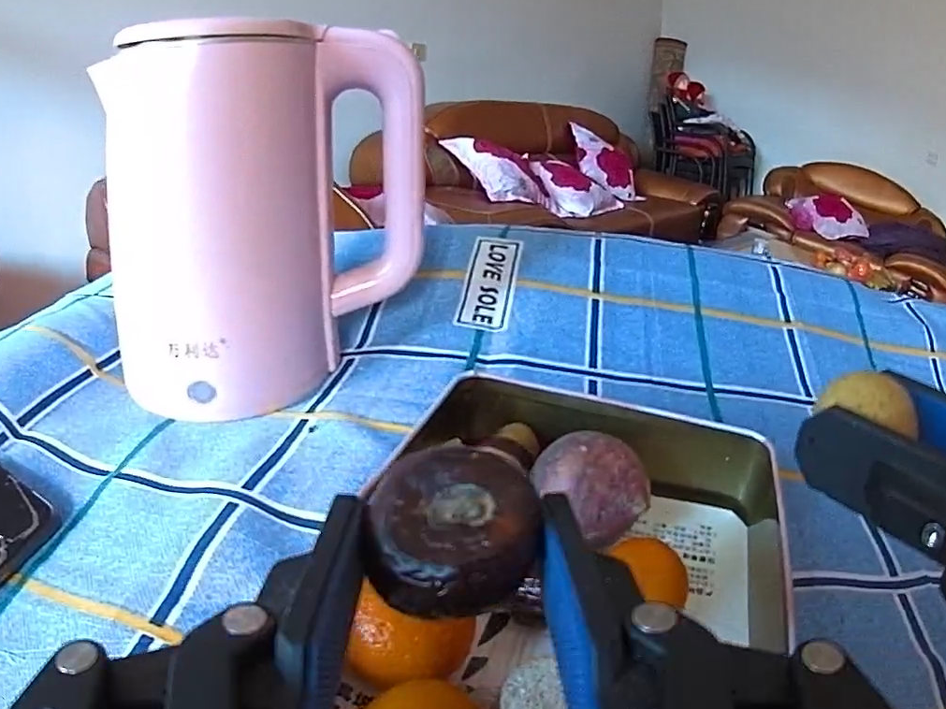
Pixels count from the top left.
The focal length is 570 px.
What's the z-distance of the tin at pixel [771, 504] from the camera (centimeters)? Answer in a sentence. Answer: The range from the camera to the tin at pixel [771, 504] is 19.8 centimeters.
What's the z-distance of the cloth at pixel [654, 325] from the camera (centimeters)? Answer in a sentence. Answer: The range from the camera to the cloth at pixel [654, 325] is 38.3 centimeters.
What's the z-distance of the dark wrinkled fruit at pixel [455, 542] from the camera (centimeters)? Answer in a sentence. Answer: The range from the camera to the dark wrinkled fruit at pixel [455, 542] is 10.3 centimeters.
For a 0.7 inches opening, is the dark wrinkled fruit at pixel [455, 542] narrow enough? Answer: no
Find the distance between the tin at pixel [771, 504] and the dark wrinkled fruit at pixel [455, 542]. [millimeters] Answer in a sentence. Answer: The vector from the tin at pixel [771, 504] to the dark wrinkled fruit at pixel [455, 542] has a length of 161 millimeters.
